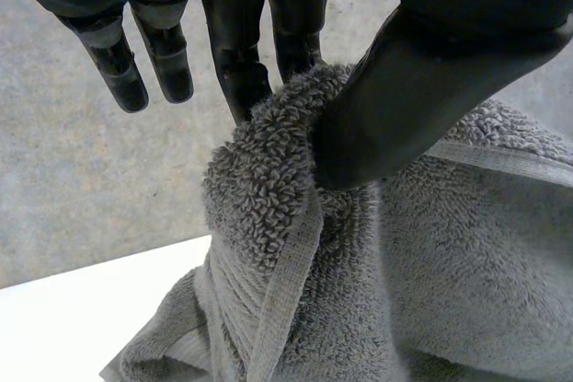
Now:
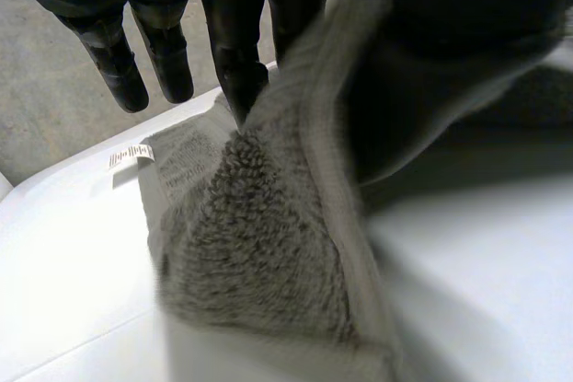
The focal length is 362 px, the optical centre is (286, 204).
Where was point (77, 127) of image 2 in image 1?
[32, 258]
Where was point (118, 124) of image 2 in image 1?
[74, 261]
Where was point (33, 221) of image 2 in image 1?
out of view
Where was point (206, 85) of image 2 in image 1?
[171, 238]
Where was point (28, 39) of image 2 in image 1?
[15, 176]
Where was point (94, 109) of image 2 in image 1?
[55, 244]
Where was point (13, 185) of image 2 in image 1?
out of view
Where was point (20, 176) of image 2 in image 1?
out of view
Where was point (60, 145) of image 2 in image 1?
[7, 273]
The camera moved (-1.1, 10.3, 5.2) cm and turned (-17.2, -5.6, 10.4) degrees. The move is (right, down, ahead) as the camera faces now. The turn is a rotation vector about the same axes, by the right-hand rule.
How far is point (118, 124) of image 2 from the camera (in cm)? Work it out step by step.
In image 1: (74, 261)
Lens distortion: small
Corrected for the turn = (74, 261) rotated by (17.2, 5.6, -10.4) degrees = (125, 184)
Shift in y = 184 − 124 = 60 px
Pixels from centre = 184 − 204 = -20 px
Depth = (focal length × move down − pixels from centre × move ahead) ÷ shift = (362 × 10.3 − (-20) × 5.2) ÷ 60 = (3728.6 − (-104)) ÷ 60 = 3832.6 ÷ 60 = 63.9 cm
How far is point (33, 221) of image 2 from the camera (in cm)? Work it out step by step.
In image 1: out of view, so can't triangulate
Estimated depth ≈ 40.5 cm
